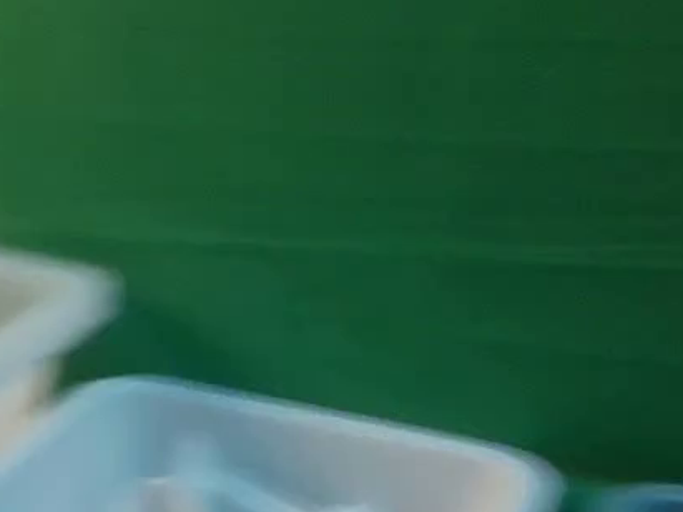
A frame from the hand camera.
The surface at (x=677, y=97) is how far from the camera? Use metres. Tell me briefly.
The surface at (x=677, y=97) appears at a camera distance of 0.645 m.
Please estimate how far the surface at (x=677, y=97) lies from the surface at (x=431, y=37). Use metres. Tell me briefly.
Measured point to point, the surface at (x=677, y=97) and the surface at (x=431, y=37) are 0.103 m apart.
Guess how far the surface at (x=431, y=37) is from the lens. Use metres. Tell me briefly.
The z-distance from the camera to the surface at (x=431, y=37) is 0.667 m.
What's the distance from my viewpoint to the surface at (x=17, y=236)? Use metres. Tell me briefly.
From where the picture was taken, the surface at (x=17, y=236) is about 0.759 m away.
I want to know how far the surface at (x=83, y=275) is from the camera. Use metres. Tell me briefly.
From the viewpoint of this photo, the surface at (x=83, y=275) is 0.724 m away.
distance from camera to the surface at (x=539, y=192)? Use metres. Tell me briefly.
From the lens, the surface at (x=539, y=192) is about 0.673 m away.
How much distance separates the camera from the surface at (x=652, y=201)? Use metres. Tell me briefly.
In camera coordinates, the surface at (x=652, y=201) has a depth of 0.661 m.
